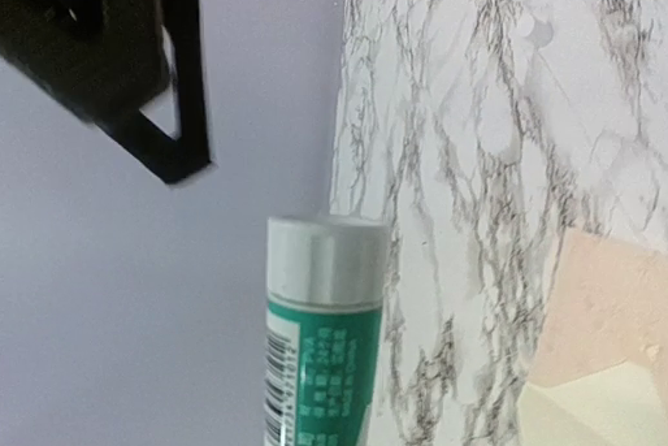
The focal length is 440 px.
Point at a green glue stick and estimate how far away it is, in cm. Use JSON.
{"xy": [328, 262], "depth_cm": 6.2}
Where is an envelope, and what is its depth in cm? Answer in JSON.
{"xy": [616, 407], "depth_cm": 20.5}
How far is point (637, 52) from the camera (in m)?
0.190
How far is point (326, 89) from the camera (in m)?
0.685
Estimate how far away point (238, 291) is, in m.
0.664
